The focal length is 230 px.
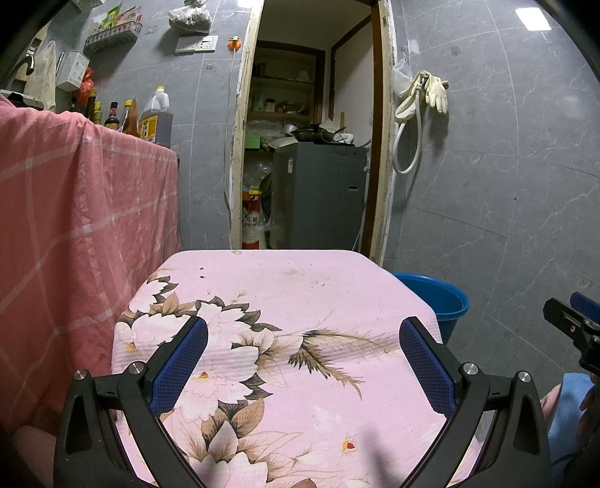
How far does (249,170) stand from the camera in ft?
6.504

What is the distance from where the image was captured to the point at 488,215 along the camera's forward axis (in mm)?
639

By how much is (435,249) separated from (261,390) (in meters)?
0.997

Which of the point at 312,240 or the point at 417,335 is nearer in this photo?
the point at 417,335

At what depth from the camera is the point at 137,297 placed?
275 mm

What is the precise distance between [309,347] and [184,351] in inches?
6.86

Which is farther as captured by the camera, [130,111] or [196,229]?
[196,229]

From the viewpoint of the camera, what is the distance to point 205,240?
87.8 centimetres

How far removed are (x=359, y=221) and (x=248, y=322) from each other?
1.377 metres

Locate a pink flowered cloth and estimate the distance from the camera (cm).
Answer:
(285, 300), 32.4 cm

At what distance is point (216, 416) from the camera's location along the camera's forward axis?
0.146 metres

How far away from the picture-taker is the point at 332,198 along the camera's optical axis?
1.405 m

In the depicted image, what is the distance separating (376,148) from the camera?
107.0cm

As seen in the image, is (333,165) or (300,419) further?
(333,165)

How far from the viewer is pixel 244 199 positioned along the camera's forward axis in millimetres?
1735

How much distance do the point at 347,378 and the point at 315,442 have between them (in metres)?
0.082

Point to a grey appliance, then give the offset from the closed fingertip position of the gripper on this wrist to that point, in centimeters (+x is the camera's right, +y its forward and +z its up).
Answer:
(319,195), offset (11.2, 123.8, 38.1)

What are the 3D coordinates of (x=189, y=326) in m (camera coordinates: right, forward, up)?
(-0.049, 0.089, -0.032)

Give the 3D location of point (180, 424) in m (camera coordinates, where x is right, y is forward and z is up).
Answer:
(-0.098, 0.128, -0.139)
